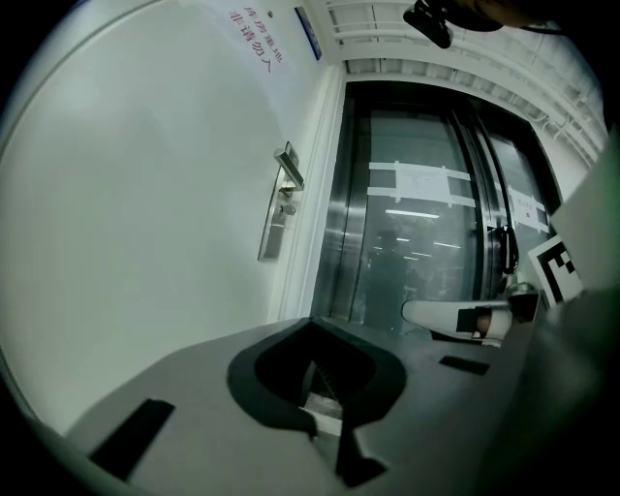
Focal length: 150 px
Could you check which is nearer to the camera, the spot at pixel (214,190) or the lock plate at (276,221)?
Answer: The spot at pixel (214,190)
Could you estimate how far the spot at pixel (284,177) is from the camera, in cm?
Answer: 35.6cm
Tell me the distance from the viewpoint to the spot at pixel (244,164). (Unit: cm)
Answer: 24.7cm
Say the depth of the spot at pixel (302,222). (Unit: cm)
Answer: 43.6cm
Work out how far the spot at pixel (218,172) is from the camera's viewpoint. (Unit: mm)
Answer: 200mm
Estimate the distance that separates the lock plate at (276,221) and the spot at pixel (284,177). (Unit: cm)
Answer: 11.7cm
